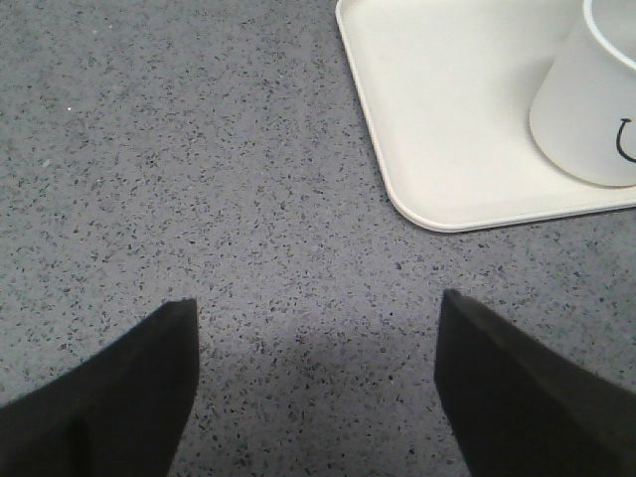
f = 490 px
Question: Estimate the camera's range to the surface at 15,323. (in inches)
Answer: The depth is 9.7 inches.

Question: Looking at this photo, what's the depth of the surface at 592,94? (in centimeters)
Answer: The surface at 592,94 sits about 26.0 centimeters away.

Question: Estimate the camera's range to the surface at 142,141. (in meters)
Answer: Around 0.308 meters.

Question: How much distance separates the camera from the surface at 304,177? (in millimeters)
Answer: The camera is 299 millimeters from the surface at 304,177.

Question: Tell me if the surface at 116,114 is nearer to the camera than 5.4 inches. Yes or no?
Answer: No

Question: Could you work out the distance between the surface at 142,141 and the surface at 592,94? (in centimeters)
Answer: The distance is about 26.1 centimeters.

